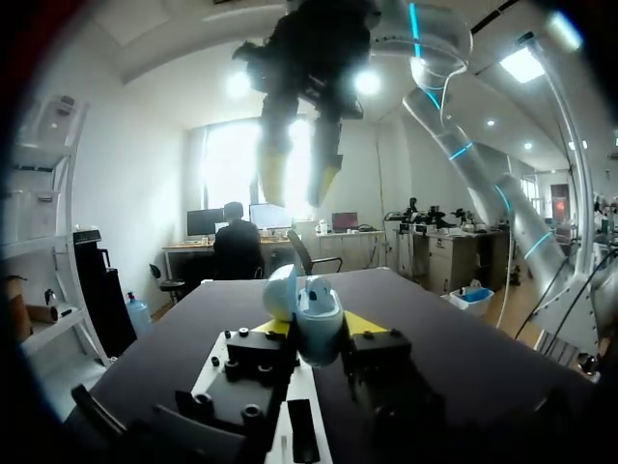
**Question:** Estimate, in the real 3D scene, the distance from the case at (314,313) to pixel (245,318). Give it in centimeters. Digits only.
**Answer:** 36.1

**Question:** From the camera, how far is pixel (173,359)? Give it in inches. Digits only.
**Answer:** 8.7

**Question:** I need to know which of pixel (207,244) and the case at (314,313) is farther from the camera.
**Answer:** pixel (207,244)

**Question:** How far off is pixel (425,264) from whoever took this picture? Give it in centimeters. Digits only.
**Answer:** 197.0

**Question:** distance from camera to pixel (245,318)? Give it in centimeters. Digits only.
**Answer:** 39.4

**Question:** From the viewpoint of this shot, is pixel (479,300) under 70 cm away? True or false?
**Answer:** False

